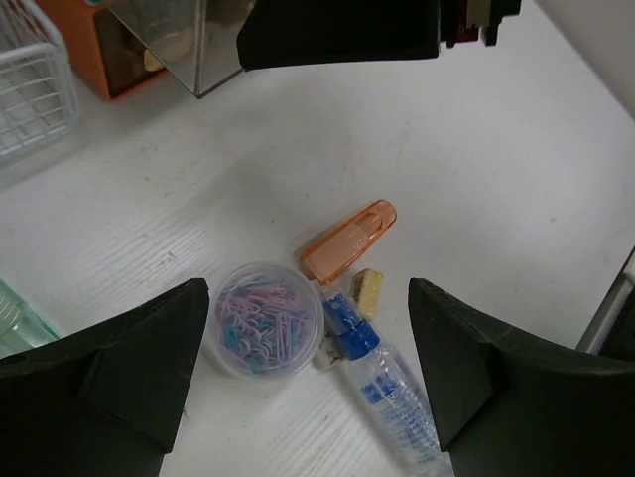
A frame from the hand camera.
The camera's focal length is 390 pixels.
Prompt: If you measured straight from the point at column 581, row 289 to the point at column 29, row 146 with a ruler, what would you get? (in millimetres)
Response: 436 millimetres

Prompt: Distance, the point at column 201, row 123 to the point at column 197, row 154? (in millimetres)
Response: 24 millimetres

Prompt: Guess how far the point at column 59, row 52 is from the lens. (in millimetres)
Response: 181 millimetres

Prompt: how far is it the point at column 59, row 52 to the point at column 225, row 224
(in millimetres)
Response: 122 millimetres

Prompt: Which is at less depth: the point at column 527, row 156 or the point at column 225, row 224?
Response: the point at column 225, row 224

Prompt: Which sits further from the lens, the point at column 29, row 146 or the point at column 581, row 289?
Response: the point at column 581, row 289

